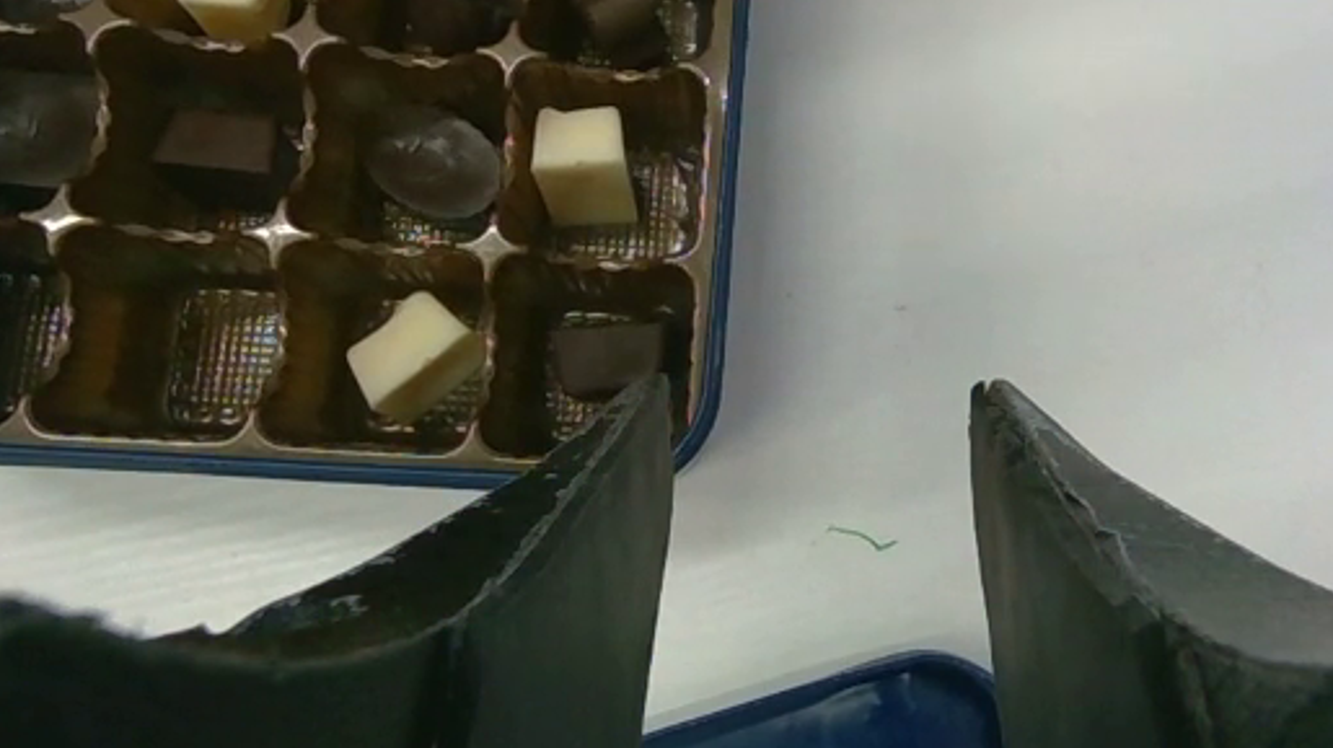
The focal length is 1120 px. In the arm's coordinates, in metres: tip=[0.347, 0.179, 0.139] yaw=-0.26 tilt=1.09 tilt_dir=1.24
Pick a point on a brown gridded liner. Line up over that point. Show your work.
Brown gridded liner: at (84, 317)
Spot straight below the gripper: (754, 446)
Error right in the picture ≈ -0.142 m
Error up in the picture ≈ 0.023 m
Picture right, in the arm's axes = (cos(yaw), sin(yaw)) = (cos(-0.26), sin(-0.26)) = (0.966, -0.257)
Picture up, in the arm's axes = (-sin(yaw), cos(yaw)) = (0.257, 0.966)
Move = error right * picture right + error up * picture up = -0.142 * (0.966, -0.257) + 0.023 * (0.257, 0.966) = (-0.131, 0.059) m
Target = tip + move = (0.347, 0.179) + (-0.131, 0.059) = (0.216, 0.238) m
Distance to move = sqrt((-0.131)^2 + 0.059^2) = 0.144 m
Lined up to begin with (within 0.02 m)? 0.144 >= 0.02, so no
